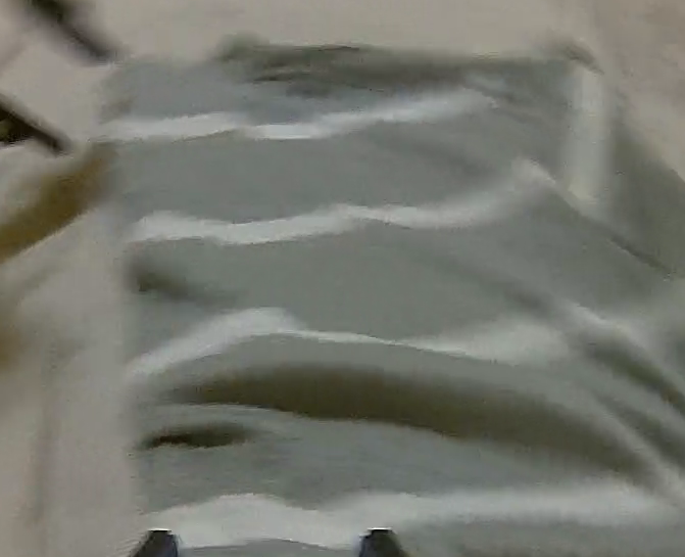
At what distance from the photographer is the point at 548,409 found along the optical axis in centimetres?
22.3

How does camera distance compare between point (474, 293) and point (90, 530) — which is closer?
point (90, 530)

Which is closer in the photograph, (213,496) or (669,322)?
(213,496)

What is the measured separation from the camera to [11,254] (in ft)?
0.88

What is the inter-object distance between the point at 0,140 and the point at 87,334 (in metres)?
0.10

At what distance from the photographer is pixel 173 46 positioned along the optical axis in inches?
14.24

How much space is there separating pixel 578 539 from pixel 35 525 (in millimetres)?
152

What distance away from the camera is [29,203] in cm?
28.8

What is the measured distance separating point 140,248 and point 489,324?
12.3 centimetres

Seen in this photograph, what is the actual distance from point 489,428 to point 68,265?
15.9cm

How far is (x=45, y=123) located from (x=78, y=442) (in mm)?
168

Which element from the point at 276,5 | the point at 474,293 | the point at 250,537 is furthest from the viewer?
the point at 276,5

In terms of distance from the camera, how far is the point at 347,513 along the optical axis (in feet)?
0.62

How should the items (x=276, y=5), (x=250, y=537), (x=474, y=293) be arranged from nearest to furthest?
(x=250, y=537) → (x=474, y=293) → (x=276, y=5)

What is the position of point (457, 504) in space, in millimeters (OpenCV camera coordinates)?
(31, 59, 195)

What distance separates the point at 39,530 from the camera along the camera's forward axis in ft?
0.64

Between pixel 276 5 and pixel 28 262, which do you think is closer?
pixel 28 262

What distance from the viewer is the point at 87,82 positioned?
0.34 meters

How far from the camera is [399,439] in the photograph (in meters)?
0.21

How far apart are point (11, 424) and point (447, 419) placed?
132 millimetres

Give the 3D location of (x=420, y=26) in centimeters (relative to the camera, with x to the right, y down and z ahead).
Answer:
(4.2, -13.1, 38.3)

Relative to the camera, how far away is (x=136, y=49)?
359 millimetres

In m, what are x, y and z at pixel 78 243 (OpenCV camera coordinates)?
(-0.098, -0.015, 0.276)
